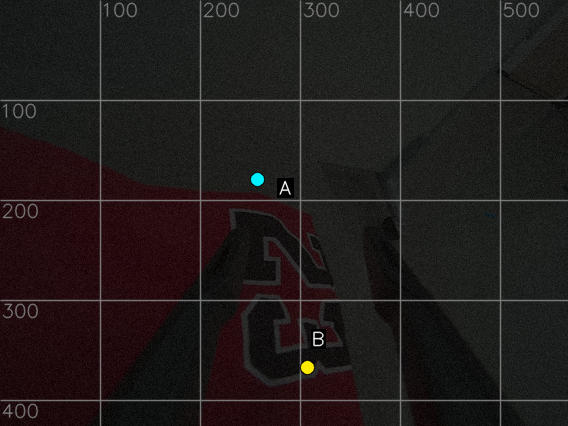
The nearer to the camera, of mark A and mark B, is mark B.
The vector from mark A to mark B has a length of 147mm.
